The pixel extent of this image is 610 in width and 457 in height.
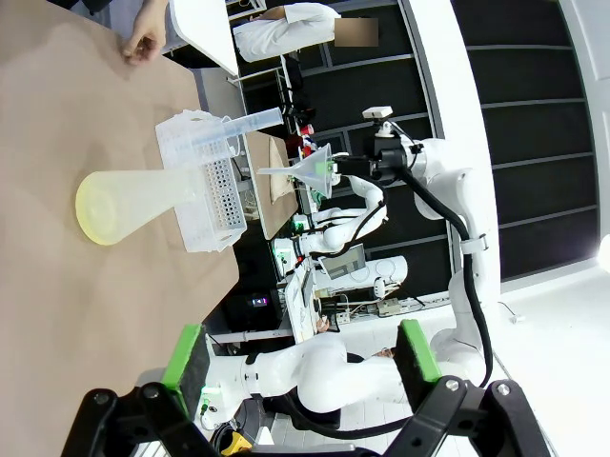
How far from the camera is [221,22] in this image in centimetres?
118.2

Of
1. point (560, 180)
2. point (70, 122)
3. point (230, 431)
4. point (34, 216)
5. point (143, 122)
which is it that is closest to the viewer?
point (34, 216)

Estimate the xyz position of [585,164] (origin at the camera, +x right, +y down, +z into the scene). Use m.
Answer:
(4.232, -1.059, 3.864)

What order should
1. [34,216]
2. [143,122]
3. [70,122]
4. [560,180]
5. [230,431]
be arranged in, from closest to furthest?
[34,216] < [70,122] < [143,122] < [230,431] < [560,180]

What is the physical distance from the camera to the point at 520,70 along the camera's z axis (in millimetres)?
3719

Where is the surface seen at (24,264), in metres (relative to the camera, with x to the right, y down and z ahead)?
(-0.301, 0.032, 0.284)

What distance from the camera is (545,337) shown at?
315.6 centimetres

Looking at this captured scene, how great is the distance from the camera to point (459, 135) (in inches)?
157.13

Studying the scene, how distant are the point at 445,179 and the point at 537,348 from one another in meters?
3.59

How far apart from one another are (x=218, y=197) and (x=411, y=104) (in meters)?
4.18

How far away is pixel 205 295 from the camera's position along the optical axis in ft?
2.37

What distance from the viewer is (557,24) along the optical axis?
3397 millimetres

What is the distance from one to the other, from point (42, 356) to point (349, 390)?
58.8cm

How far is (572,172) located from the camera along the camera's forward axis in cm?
393.5

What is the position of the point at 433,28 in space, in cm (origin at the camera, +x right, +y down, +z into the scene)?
(169.4, -270.8, 373.5)

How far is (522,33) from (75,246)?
17.904ft

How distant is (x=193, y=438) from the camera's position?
0.263ft

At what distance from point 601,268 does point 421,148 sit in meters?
5.49

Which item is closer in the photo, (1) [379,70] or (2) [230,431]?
(2) [230,431]

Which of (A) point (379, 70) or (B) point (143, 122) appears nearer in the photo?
(B) point (143, 122)

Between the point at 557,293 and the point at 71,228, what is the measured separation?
17.143 ft

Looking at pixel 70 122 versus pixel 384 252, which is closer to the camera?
pixel 70 122

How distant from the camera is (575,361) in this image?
2.61 meters
